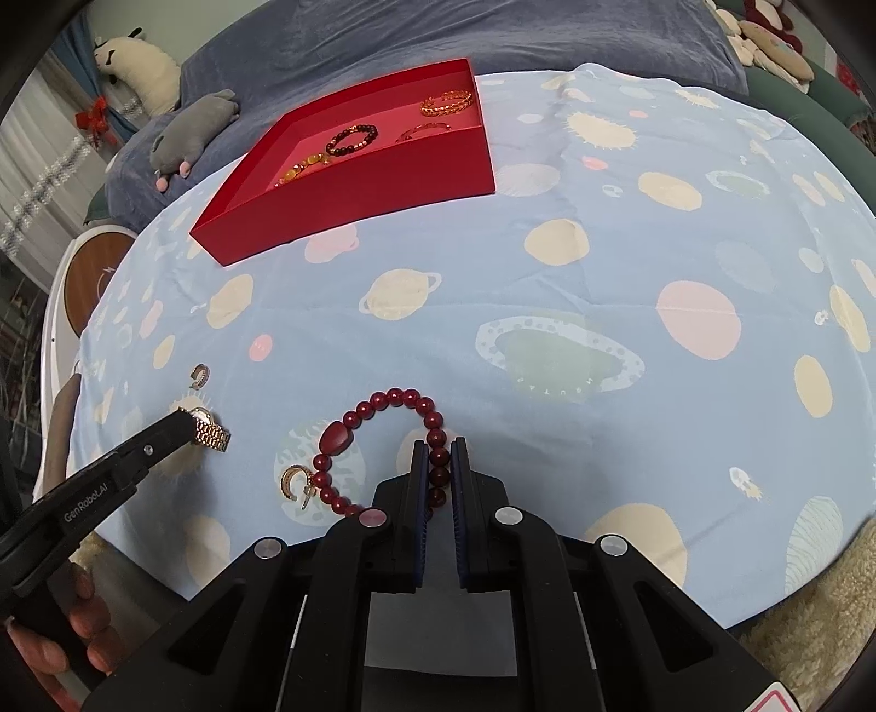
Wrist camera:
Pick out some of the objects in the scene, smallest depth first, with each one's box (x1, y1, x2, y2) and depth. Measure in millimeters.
- gold earring: [280, 464, 316, 510]; 140 mm
- red box: [191, 59, 495, 266]; 174 mm
- gold earring: [190, 364, 210, 390]; 197 mm
- black bead bracelet: [325, 124, 378, 157]; 291 mm

